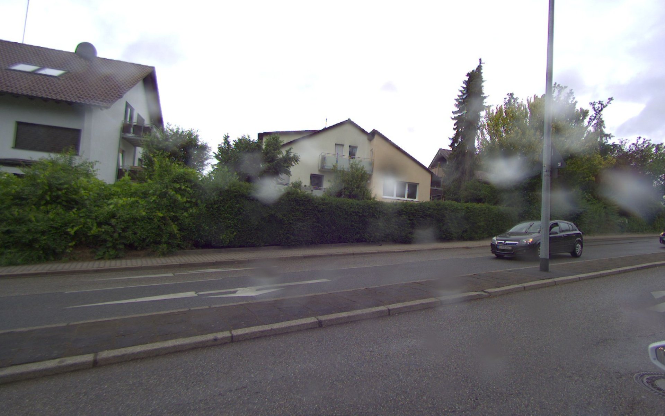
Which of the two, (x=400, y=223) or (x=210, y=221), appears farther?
(x=400, y=223)

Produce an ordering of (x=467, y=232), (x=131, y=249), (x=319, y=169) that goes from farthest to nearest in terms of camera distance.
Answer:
(x=319, y=169), (x=467, y=232), (x=131, y=249)

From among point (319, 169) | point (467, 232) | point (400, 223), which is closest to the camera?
point (400, 223)

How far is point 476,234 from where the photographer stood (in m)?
21.4

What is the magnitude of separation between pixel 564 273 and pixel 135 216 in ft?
42.6

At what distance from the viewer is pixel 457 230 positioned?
68.1 feet

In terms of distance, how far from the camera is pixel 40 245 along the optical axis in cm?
1054

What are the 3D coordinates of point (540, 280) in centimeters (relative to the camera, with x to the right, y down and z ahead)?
(448, 146, 746)

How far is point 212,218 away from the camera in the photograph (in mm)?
13205

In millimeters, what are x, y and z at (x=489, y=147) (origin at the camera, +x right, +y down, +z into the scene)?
(12828, -4996, 28285)

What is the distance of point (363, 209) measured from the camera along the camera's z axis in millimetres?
17114

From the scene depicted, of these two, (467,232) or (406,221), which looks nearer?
(406,221)

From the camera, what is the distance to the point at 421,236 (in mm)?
19357

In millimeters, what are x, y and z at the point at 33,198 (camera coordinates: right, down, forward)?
(-9765, -385, 11054)

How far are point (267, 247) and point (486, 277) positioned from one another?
369 inches

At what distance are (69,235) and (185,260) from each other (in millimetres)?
3742

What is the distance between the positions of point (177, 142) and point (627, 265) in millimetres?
17698

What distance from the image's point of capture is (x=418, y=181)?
1164 inches

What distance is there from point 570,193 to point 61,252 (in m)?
34.3

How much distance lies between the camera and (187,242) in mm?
12915

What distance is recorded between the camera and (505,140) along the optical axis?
26.2 meters

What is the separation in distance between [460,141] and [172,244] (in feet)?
83.7

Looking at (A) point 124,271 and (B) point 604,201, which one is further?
(B) point 604,201
